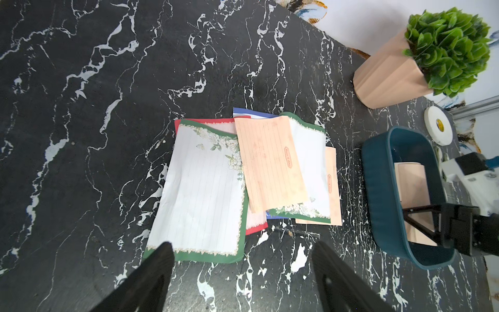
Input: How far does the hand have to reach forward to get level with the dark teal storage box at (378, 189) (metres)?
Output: 0.203 metres
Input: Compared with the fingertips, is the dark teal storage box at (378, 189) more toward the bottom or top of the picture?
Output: top
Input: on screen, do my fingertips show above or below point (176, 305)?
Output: above
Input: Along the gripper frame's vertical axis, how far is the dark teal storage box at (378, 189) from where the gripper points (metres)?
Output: 0.120 metres down
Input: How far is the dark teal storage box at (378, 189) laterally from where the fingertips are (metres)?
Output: 0.255 metres to the right
